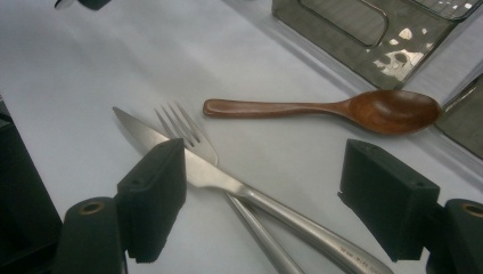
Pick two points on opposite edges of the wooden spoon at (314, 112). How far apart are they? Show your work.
True size ≈ 18.0 cm
Opposite edges: (204, 112), (440, 112)
Size in the image = 440 − 204 = 236 px
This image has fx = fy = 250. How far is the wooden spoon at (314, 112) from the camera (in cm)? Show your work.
Distance from the camera = focal length × true size / size in the image = 250 × 18.0 / 236 = 19.1 cm
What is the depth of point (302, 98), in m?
0.216
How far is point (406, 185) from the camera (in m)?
0.067
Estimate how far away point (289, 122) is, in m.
0.205
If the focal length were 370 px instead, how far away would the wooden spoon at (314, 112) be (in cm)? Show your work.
Distance from the camera = focal length × true size / size in the image = 370 × 18.0 / 236 = 28.2 cm
